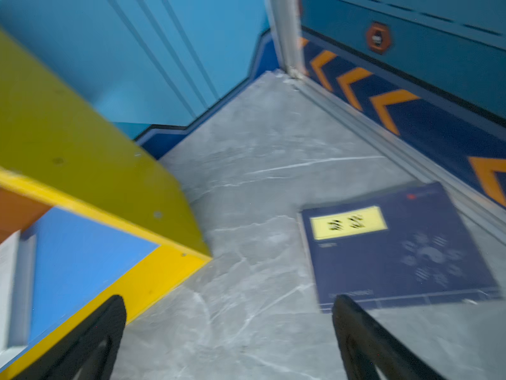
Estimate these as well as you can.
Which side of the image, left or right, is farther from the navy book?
left

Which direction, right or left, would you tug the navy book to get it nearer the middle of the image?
left

